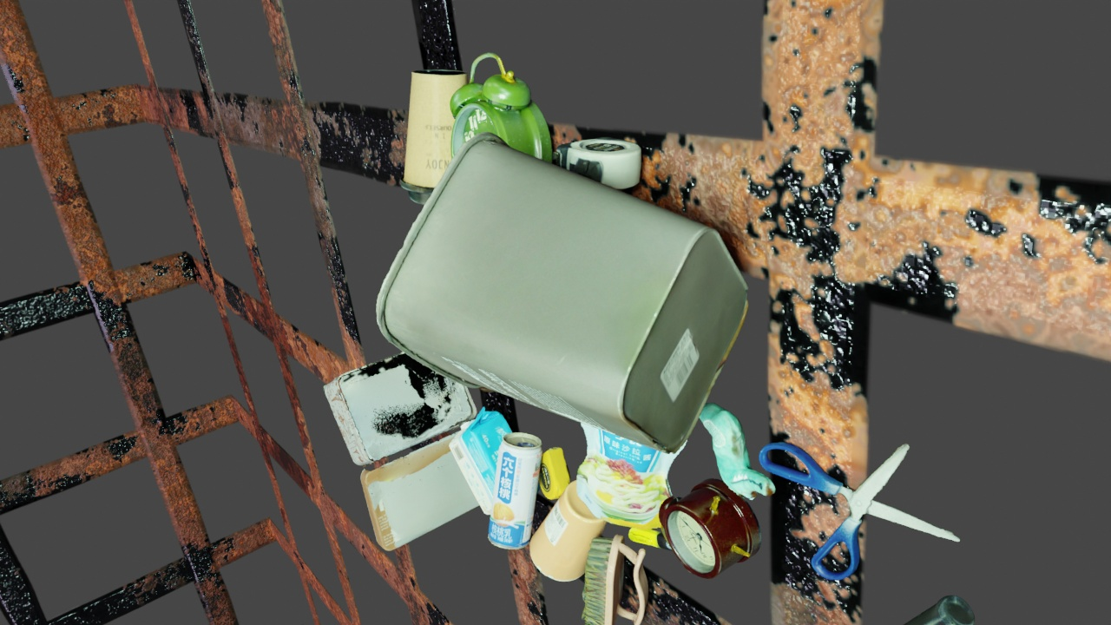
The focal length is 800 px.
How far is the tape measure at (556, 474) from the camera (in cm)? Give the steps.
Edge pixels: (553, 447), (553, 501)
Real span ~ 6.7 cm
Span in pixels = 501 - 447 = 54 px
Distance from the camera = focal length * real span / span in pixels = 800 * 6.7 / 54 = 99.3 cm
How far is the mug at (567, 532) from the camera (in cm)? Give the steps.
Edge pixels: (575, 481), (559, 581)
Real span ~ 12.1 cm
Span in pixels = sqrt((575 - 559)**2 + (581 - 481)**2) = 101 px
Distance from the camera = focal length * real span / span in pixels = 800 * 12.1 / 101 = 95.8 cm
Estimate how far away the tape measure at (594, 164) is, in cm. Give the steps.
Edge pixels: (556, 157), (641, 166)
Real span ~ 7.4 cm
Span in pixels = sqrt((641 - 556)**2 + (166 - 157)**2) = 85 px
Distance from the camera = focal length * real span / span in pixels = 800 * 7.4 / 85 = 69.6 cm
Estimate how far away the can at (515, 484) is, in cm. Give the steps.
Edge pixels: (522, 432), (508, 549)
Real span ~ 14.6 cm
Span in pixels = sqrt((522 - 508)**2 + (549 - 432)**2) = 118 px
Distance from the camera = focal length * real span / span in pixels = 800 * 14.6 / 118 = 99.0 cm
